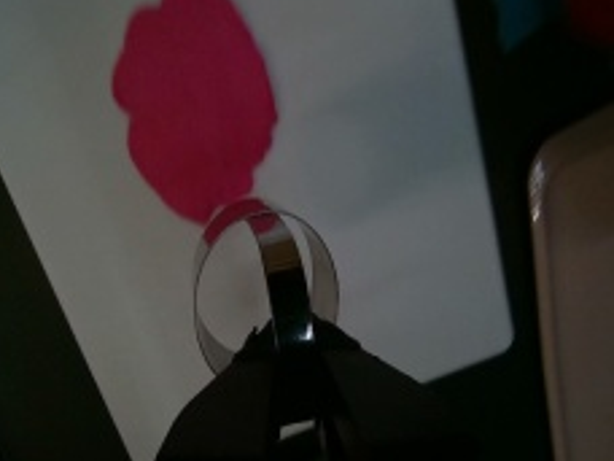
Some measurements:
Would the flat red dough make it through a 4 cm-wide passage? -> No
Measure how far the flat red dough seen at (197, 84) and the white board seen at (381, 138) are from each other. Answer in a sentence. -> I'd say 10.7 cm.
In this picture, how far from the camera is the white board? Tell me briefly. -> Roughly 24.0 cm.
